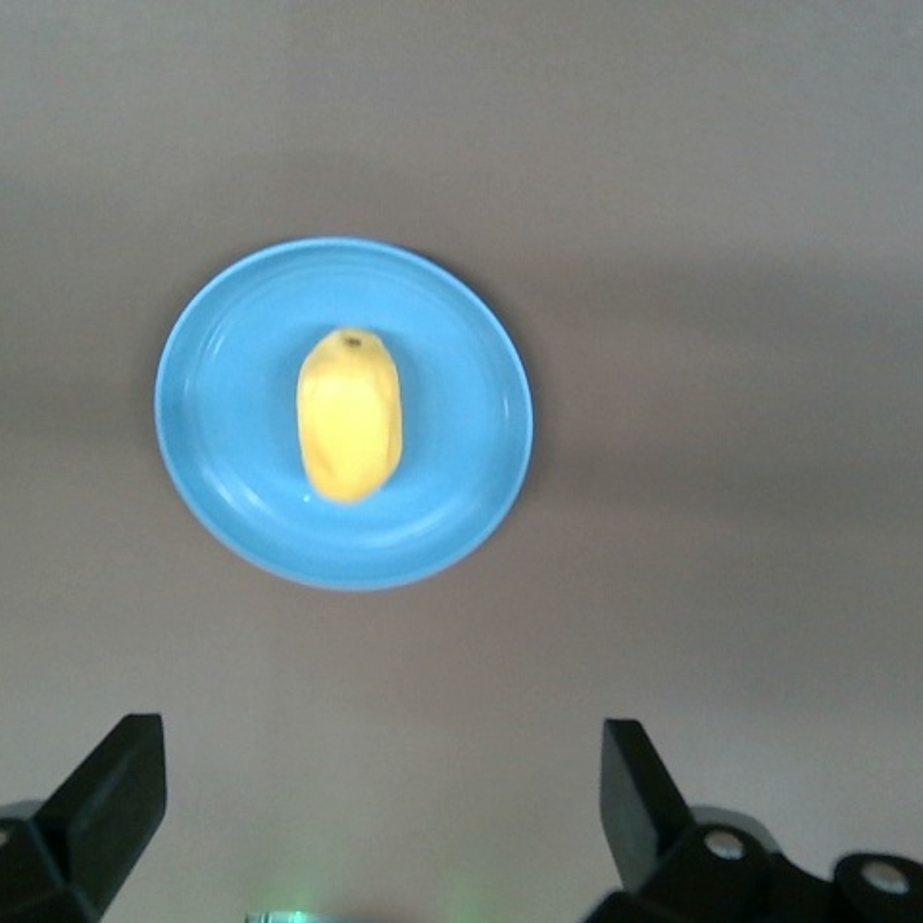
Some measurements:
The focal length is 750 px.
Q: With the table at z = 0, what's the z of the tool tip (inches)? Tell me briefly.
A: The drop is 10.3 inches.
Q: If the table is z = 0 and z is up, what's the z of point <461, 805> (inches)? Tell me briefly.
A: It's 0.0 inches up.
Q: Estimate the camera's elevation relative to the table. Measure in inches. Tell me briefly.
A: The camera is at 15.1 inches.
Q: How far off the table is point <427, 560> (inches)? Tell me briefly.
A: It's 0.7 inches up.
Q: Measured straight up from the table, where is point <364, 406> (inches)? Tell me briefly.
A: It's 2.2 inches up.
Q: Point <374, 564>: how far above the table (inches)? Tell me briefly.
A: It's 0.6 inches up.
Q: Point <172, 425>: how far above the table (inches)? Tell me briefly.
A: It's 0.8 inches up.
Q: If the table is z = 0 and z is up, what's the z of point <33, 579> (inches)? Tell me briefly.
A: It's 0.0 inches up.
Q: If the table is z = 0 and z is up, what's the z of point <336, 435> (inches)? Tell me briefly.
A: It's 2.3 inches up.
